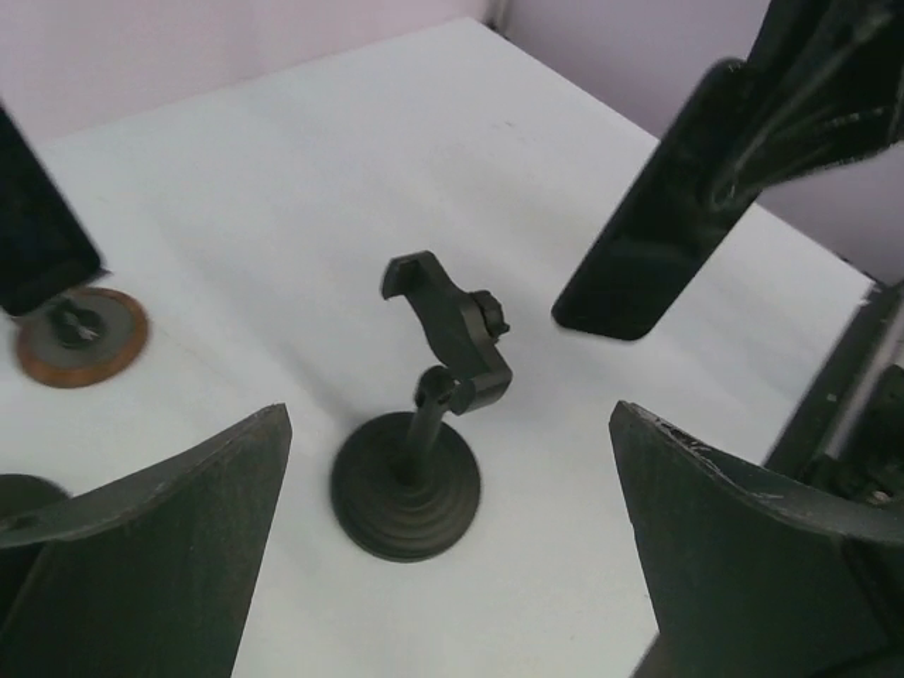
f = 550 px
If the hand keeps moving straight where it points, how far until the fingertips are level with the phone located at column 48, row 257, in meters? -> roughly 0.195 m
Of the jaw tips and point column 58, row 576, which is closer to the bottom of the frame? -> point column 58, row 576
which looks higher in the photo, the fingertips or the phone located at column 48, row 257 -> the phone located at column 48, row 257
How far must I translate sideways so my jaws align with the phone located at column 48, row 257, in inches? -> left 10.6 in
